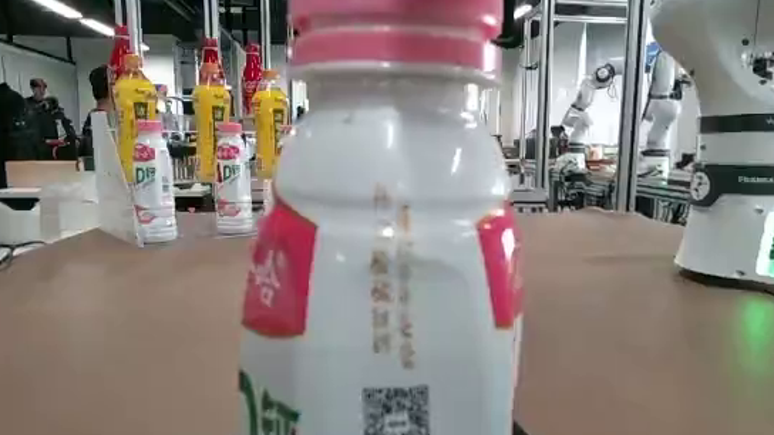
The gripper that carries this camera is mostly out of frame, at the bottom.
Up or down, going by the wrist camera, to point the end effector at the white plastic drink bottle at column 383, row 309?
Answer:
up
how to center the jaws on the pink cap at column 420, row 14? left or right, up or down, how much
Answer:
right 0.8 cm, then up 9.6 cm
